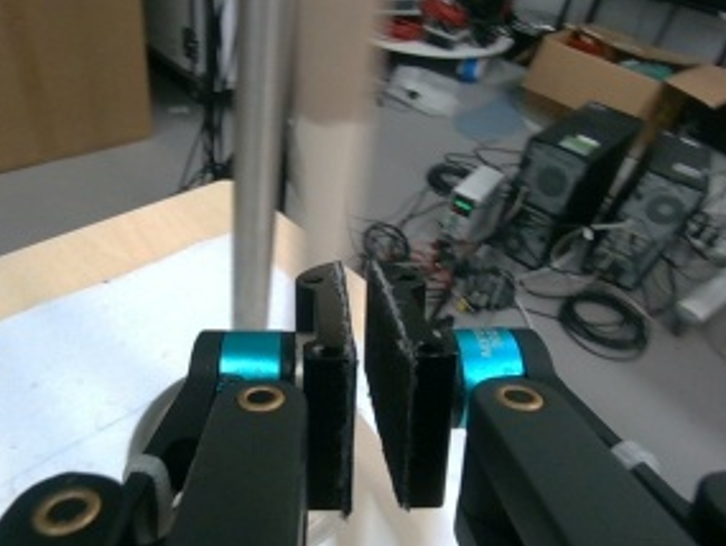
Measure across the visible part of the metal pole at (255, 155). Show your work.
Real size ≈ 1.7 cm
Opposite edges: (236, 154), (279, 158)
Apparent size = √((279 - 236)² + (158 - 154)²) = 43 px
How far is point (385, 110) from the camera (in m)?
2.26
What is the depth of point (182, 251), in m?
0.50
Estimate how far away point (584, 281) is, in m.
1.53
